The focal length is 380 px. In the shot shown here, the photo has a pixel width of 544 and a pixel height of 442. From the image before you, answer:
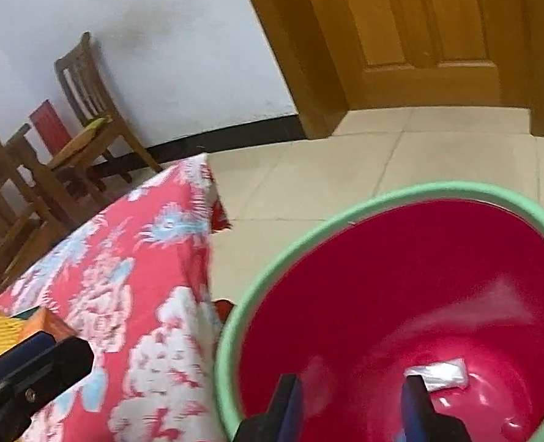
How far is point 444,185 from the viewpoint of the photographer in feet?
0.870

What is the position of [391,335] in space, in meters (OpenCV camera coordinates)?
(0.128, 0.123, 0.379)

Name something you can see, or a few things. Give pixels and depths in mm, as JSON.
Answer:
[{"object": "pale crumpled wrapper", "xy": [437, 375], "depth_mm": 369}]

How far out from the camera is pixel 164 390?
0.722 ft

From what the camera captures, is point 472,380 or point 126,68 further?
point 126,68

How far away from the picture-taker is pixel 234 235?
4.330 ft

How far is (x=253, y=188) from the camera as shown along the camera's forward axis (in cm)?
148.8

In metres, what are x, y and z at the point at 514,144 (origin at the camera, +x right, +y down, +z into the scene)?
(0.782, -0.293, 1.055)

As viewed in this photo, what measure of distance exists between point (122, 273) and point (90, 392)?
127 millimetres

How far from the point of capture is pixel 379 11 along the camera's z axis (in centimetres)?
123.9

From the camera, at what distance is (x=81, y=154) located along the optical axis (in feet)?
5.455

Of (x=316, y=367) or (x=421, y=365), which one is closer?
(x=316, y=367)

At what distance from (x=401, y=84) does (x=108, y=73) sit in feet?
4.855

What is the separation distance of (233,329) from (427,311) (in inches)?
8.21

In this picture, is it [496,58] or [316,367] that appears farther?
[496,58]

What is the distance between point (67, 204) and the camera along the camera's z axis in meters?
1.460

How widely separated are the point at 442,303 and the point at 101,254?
380 mm

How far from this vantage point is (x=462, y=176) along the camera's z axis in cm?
104.7
